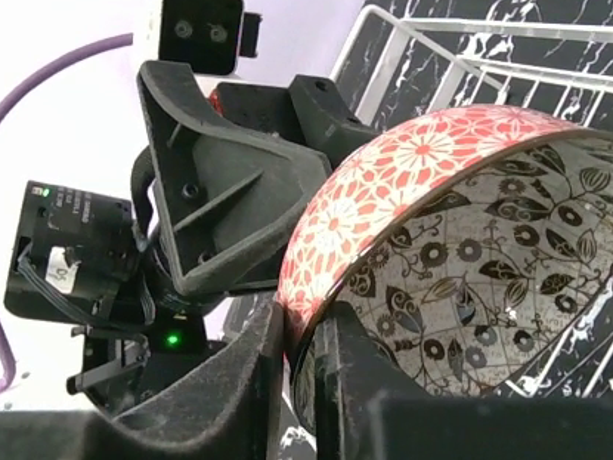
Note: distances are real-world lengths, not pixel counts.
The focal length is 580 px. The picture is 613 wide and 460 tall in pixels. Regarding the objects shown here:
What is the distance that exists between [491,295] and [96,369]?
23.3 centimetres

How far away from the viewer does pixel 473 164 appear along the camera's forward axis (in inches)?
4.76

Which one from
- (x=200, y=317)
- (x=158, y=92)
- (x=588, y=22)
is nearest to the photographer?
(x=158, y=92)

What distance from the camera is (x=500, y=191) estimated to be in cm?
18.6

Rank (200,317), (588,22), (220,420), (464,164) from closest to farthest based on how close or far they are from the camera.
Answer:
(220,420) < (464,164) < (200,317) < (588,22)

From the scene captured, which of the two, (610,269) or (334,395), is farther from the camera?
(610,269)

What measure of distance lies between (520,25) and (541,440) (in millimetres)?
305

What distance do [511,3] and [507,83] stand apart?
7.6cm

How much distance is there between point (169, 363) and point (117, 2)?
0.462m

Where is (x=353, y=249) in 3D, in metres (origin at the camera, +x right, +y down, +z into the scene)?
(0.010, 0.004, 0.124)

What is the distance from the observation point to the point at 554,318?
19.6 cm

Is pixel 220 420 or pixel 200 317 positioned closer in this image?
pixel 220 420

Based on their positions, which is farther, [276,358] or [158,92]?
[158,92]

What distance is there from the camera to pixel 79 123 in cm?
67.2

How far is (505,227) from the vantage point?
19.5cm

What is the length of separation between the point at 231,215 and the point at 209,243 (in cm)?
1.7

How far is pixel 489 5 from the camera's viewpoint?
19.47 inches

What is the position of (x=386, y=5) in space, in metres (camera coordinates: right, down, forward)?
(0.090, -0.252, 0.652)

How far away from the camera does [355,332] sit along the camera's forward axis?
0.115m

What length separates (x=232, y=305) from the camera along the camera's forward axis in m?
0.772

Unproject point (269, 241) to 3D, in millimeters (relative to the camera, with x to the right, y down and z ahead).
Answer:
(-12, 4, 197)

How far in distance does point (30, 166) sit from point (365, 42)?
40.6cm

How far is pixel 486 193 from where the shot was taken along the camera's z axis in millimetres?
187
